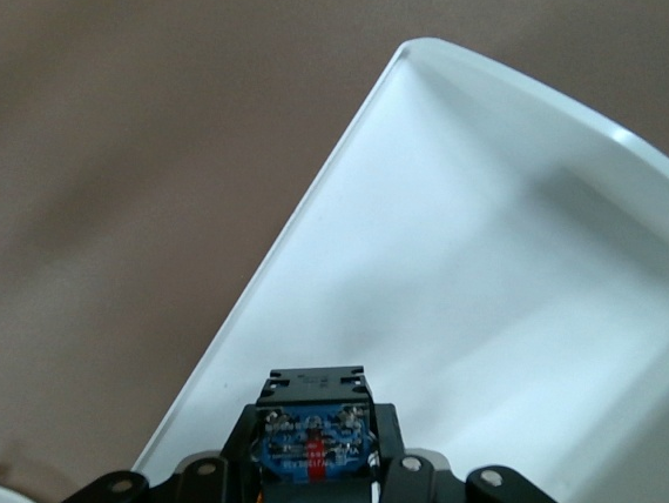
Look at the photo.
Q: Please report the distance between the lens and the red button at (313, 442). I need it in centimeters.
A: Approximately 12.2 cm.
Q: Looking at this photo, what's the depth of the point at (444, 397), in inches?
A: Approximately 9.6 in.
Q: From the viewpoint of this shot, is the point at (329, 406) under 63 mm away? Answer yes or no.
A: No.
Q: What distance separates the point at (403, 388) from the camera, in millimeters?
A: Approximately 242 mm.
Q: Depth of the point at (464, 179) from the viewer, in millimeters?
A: Approximately 218 mm.
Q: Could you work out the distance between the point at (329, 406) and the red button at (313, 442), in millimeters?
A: Approximately 11 mm.
